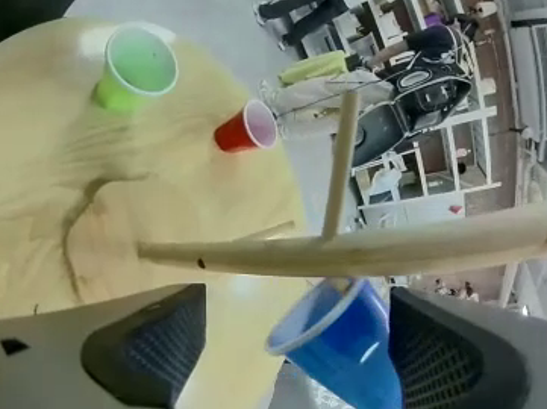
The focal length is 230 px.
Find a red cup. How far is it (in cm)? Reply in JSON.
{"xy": [261, 123], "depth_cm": 35.5}
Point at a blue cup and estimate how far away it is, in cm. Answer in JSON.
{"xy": [335, 334], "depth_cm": 10.2}
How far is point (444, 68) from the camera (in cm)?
104.2
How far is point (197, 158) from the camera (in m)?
0.318
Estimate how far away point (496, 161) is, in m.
2.921
